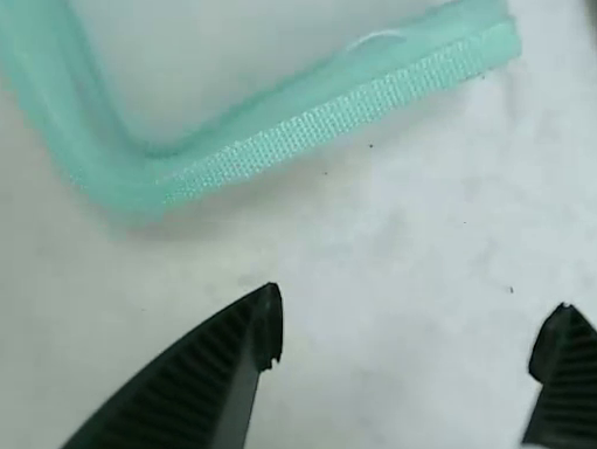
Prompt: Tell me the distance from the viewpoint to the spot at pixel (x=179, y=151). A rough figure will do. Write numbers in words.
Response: Eighteen centimetres.

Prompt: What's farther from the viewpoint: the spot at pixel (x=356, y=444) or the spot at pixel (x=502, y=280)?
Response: The spot at pixel (x=356, y=444).

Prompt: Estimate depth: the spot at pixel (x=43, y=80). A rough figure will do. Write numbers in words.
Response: Seventeen centimetres.

